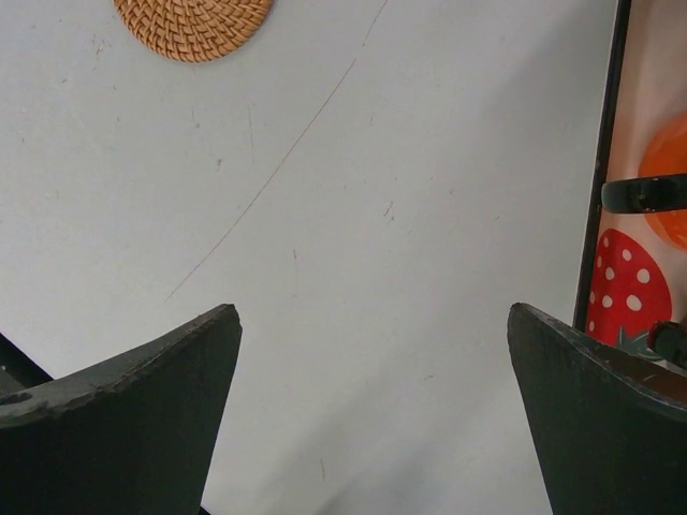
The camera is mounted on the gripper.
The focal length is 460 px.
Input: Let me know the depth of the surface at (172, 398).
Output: about 10.4 centimetres
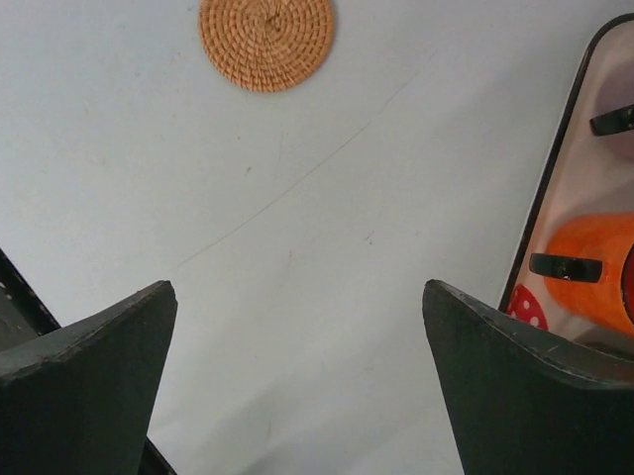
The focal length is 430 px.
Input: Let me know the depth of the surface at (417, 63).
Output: about 33.5 centimetres
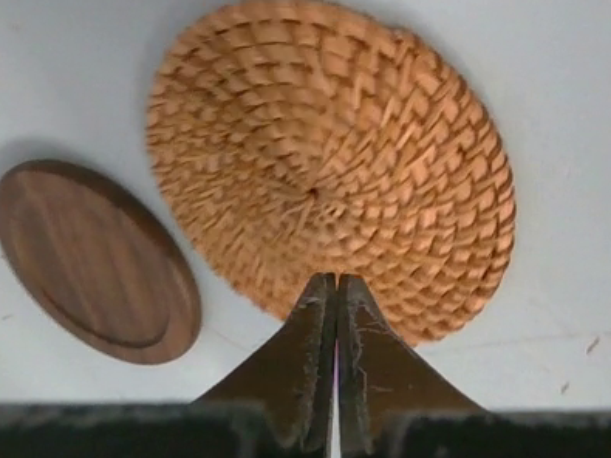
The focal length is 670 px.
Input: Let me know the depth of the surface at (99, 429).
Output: about 3.4 centimetres
